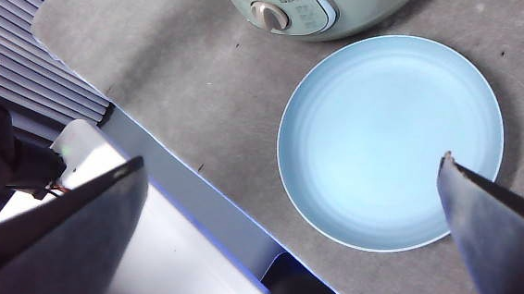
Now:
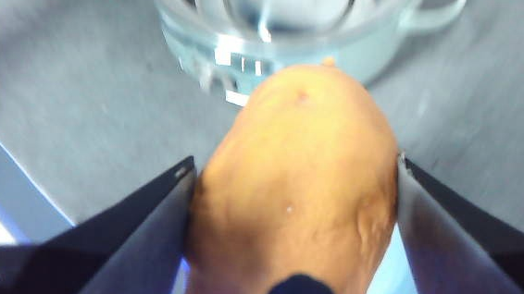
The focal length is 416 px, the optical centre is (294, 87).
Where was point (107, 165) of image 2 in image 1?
[215, 124]
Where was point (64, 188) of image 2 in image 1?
[187, 147]
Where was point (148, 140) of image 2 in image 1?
[242, 99]
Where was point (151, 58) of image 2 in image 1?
[237, 38]
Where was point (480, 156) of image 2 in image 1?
out of view
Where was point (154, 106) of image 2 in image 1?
[243, 72]
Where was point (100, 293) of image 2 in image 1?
on the gripper
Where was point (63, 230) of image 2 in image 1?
on the gripper
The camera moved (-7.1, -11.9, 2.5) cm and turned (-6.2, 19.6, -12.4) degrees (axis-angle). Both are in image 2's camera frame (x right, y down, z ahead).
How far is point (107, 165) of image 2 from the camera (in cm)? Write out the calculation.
Same point in image 1: (215, 124)
Lens distortion: small
With the camera's turn undone = (215, 124) rotated by (6.2, -19.6, 12.4) degrees = (50, 44)
Disparity in y = 44 − 165 = -121 px
Pixels from centre = 44 − 87 = -43 px
Depth = (focal length × move down − pixels from centre × move ahead) ÷ disparity = (416 × (-11.9) − (-43) × 2.5) ÷ (-121) = (-4950.4 − (-107.5)) ÷ (-121) = -4842.9 ÷ (-121) = 40.0 cm
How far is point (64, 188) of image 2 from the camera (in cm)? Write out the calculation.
Same point in image 1: (187, 147)
Lens distortion: small
With the camera's turn undone = (187, 147) rotated by (6.2, -19.6, 12.4) degrees = (8, 62)
Disparity in y = 62 − 188 = -126 px
Pixels from centre = 62 − 87 = -25 px
Depth = (focal length × move down − pixels from centre × move ahead) ÷ disparity = (416 × (-11.9) − (-25) × 2.5) ÷ (-126) = (-4950.4 − (-62.5)) ÷ (-126) = -4887.9 ÷ (-126) = 38.8 cm
